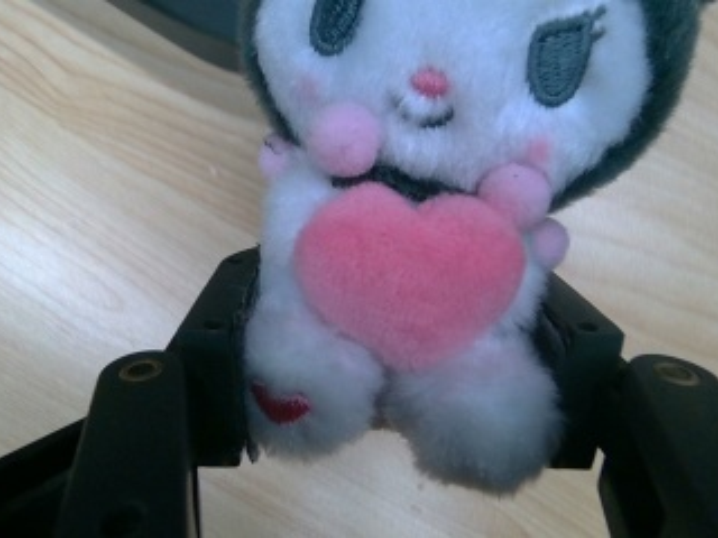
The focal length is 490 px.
From the viewpoint of this photo, point (615,220) is 8 inches away.
Out of point (185,258) and point (573,418), the one further from the camera is point (185,258).
Point (373,104) is at a depth of 3 inches.
The camera is separated from point (23,386) by 7 inches.
From the viewpoint of this photo, point (499,124) is 3 inches away.
Taking depth into account, point (573,418) and point (23,386) are 7 inches apart.
